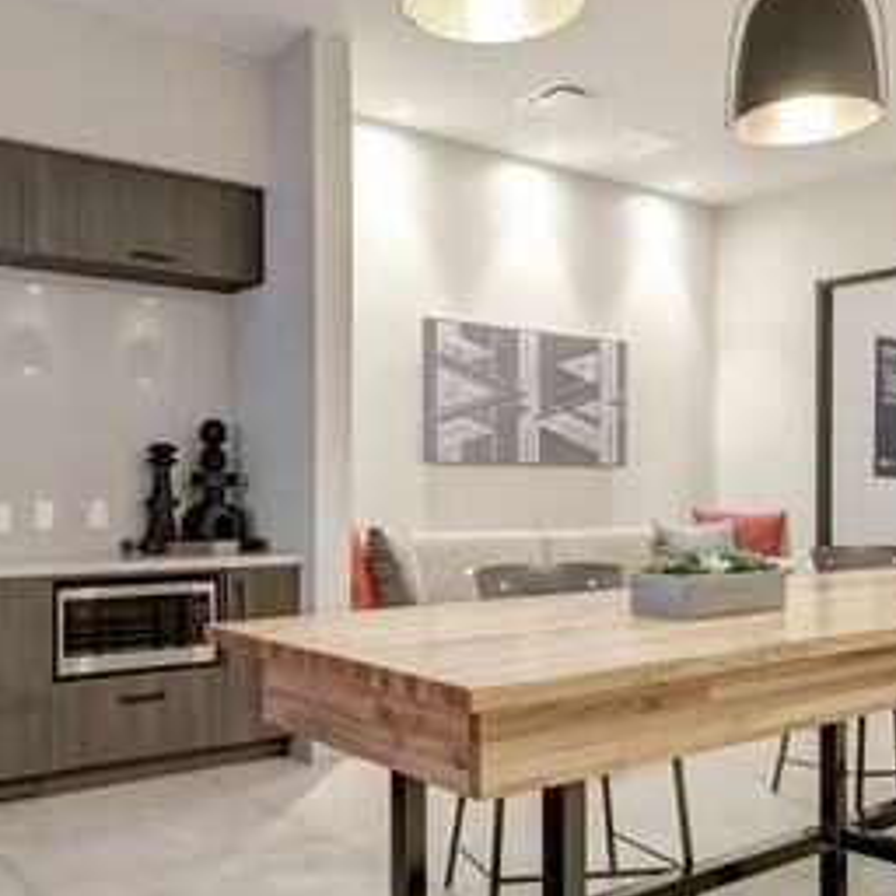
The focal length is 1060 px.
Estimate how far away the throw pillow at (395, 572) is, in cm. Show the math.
Opposite edges: (378, 526), (391, 607)
Actual size: about 38.1 cm
Size in pixels = sqrt((391 - 378)^2 + (607 - 526)^2) = 82 px
Depth = focal length * actual size / size in pixels = 1060 * 38.1 / 82 = 492.5 cm
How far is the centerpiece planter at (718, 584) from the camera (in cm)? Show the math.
Opposite edges: (628, 584), (788, 584)
Actual size: about 33.5 cm
Size in pixels = 788 - 628 = 160 px
Depth = focal length * actual size / size in pixels = 1060 * 33.5 / 160 = 221.9 cm
